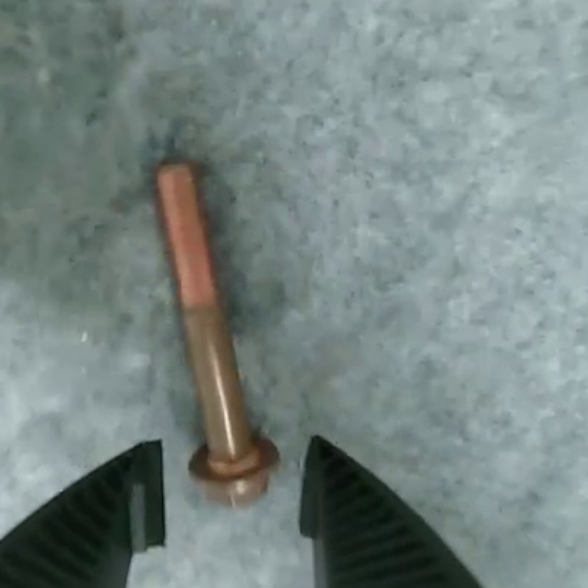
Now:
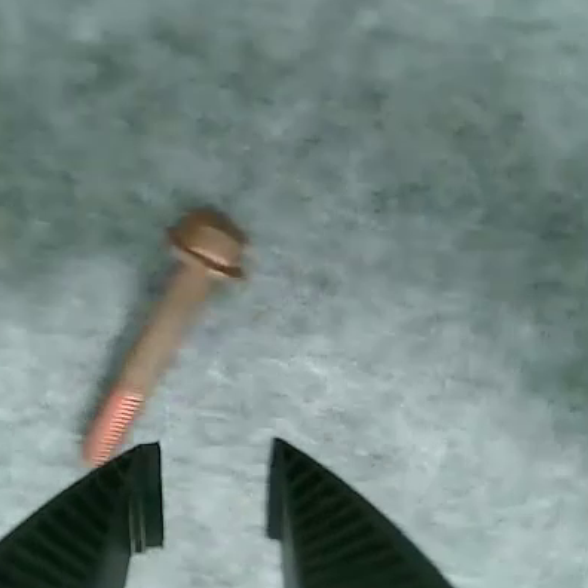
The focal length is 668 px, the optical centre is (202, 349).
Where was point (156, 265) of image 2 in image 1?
hidden
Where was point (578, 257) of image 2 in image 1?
out of view
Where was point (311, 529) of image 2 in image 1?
on the gripper
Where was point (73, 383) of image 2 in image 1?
out of view
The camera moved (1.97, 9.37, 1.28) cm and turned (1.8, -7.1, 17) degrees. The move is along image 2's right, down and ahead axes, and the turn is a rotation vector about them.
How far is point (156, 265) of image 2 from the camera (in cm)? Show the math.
Same point in image 1: hidden, so can't triangulate
Depth by eye ≈ 16.7 cm
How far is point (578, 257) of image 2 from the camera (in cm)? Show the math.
Same point in image 1: out of view, so can't triangulate
Depth by eye ≈ 17.2 cm
